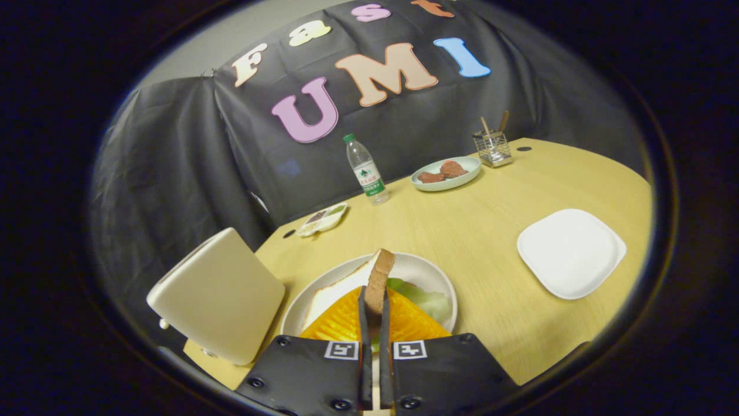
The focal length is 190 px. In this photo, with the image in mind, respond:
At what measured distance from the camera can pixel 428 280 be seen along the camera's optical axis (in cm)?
20.4

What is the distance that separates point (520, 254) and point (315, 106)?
3.001 ft

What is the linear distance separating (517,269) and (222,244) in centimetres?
38.9

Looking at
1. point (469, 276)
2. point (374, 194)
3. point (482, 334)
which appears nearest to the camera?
point (482, 334)

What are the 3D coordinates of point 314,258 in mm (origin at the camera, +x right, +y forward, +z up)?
(-124, 409, -129)

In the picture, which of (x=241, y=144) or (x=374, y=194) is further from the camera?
(x=241, y=144)

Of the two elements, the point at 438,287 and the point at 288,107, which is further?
the point at 288,107

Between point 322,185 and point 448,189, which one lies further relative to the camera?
point 322,185

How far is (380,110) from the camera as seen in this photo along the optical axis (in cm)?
71.1

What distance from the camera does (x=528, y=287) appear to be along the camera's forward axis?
0.442 ft

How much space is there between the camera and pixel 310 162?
2.786ft

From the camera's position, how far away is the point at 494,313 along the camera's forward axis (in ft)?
0.437

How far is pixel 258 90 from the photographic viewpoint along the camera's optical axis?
69.0cm

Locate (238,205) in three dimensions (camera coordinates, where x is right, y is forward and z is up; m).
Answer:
(-0.626, 0.767, 0.020)

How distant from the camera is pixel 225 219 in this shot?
698 millimetres

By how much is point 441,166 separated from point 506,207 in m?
0.310

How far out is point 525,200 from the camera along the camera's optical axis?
0.273m

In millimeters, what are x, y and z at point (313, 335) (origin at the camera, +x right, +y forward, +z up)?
(-29, 73, -73)

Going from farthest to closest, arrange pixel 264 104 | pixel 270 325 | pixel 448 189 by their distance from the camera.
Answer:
pixel 264 104 → pixel 448 189 → pixel 270 325

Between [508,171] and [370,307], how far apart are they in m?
0.518

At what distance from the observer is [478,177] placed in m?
0.450

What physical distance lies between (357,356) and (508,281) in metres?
0.195

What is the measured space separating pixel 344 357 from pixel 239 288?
24.4 cm
